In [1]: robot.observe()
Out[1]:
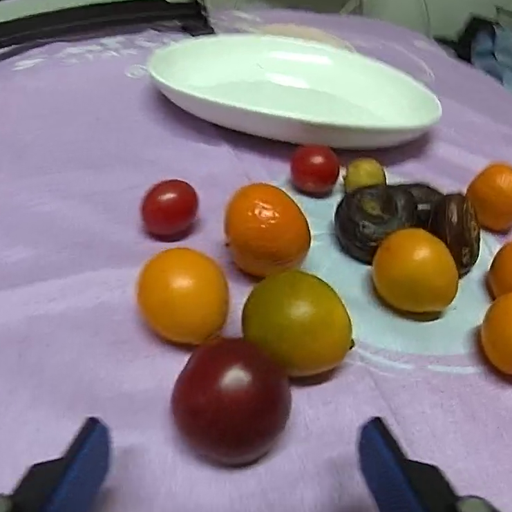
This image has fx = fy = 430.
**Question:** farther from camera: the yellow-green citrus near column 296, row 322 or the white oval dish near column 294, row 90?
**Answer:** The white oval dish

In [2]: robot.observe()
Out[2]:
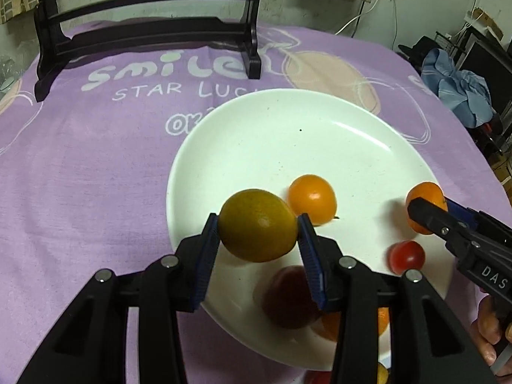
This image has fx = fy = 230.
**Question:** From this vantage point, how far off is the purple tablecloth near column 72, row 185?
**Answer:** 154 mm

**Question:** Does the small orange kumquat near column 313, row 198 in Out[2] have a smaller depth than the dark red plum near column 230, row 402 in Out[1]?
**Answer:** No

